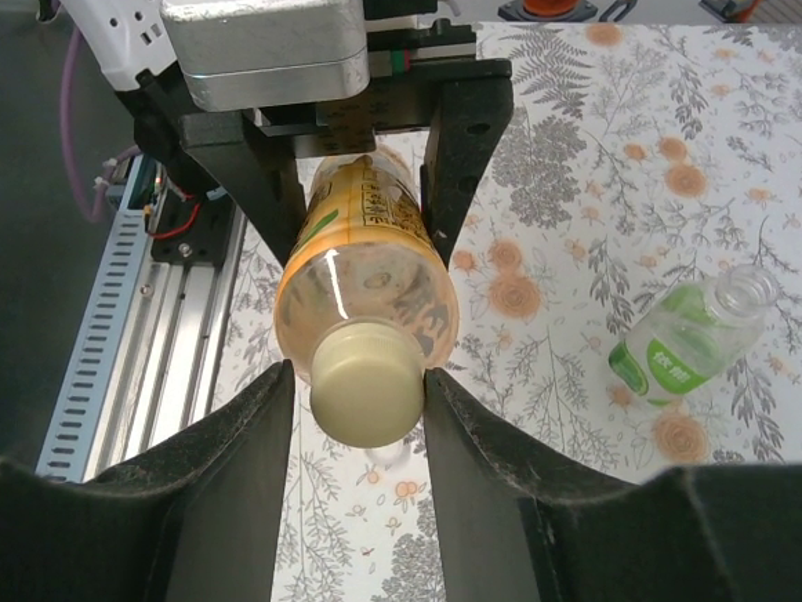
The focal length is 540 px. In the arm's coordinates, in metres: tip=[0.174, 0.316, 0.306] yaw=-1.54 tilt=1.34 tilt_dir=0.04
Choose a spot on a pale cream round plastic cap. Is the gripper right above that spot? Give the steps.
Pale cream round plastic cap: at (367, 366)
Going straight down, the gripper lands at: (356, 378)
Gap right in the picture ≈ 0.003 m
Gap up in the picture ≈ -0.001 m
Picture right, in the arm's axes = (cos(yaw), sin(yaw)) = (cos(-1.54), sin(-1.54)) = (0.031, -1.000)
Picture up, in the arm's axes = (-sin(yaw), cos(yaw)) = (1.000, 0.031)
Move = gap right * picture right + gap up * picture up = 0.003 * (0.031, -1.000) + (-0.001) * (1.000, 0.031) = (-0.001, -0.003) m
Target = tip + move = (0.174, 0.316) + (-0.001, -0.003) = (0.173, 0.313) m
Distance to move = sqrt((-0.001)^2 + (-0.003)^2) = 0.003 m
Lined up (within 0.02 m)? 0.003 < 0.02, so yes
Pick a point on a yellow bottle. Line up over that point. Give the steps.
Yellow bottle: at (365, 307)
Going straight down, the gripper lands at: (356, 378)
Gap right in the picture ≈ 0.002 m
Gap up in the picture ≈ 0.022 m
Picture right, in the arm's axes = (cos(yaw), sin(yaw)) = (cos(-1.54), sin(-1.54)) = (0.031, -1.000)
Picture up, in the arm's axes = (-sin(yaw), cos(yaw)) = (1.000, 0.031)
Move = gap right * picture right + gap up * picture up = 0.002 * (0.031, -1.000) + 0.022 * (1.000, 0.031) = (0.022, -0.001) m
Target = tip + move = (0.174, 0.316) + (0.022, -0.001) = (0.196, 0.315) m
Distance to move = sqrt(0.022^2 + (-0.001)^2) = 0.022 m
Lined up before moving (within 0.02 m)? 0.022 >= 0.02, so no
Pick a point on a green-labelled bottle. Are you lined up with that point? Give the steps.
Green-labelled bottle: at (701, 327)
Going straight down, the gripper lands at: (356, 378)
Gap right in the picture ≈ 0.206 m
Gap up in the picture ≈ 0.090 m
Picture right, in the arm's axes = (cos(yaw), sin(yaw)) = (cos(-1.54), sin(-1.54)) = (0.031, -1.000)
Picture up, in the arm's axes = (-sin(yaw), cos(yaw)) = (1.000, 0.031)
Move = gap right * picture right + gap up * picture up = 0.206 * (0.031, -1.000) + 0.090 * (1.000, 0.031) = (0.096, -0.203) m
Target = tip + move = (0.174, 0.316) + (0.096, -0.203) = (0.270, 0.113) m
Distance to move = sqrt(0.096^2 + (-0.203)^2) = 0.225 m
Lined up (within 0.02 m)? 0.225 >= 0.02, so no
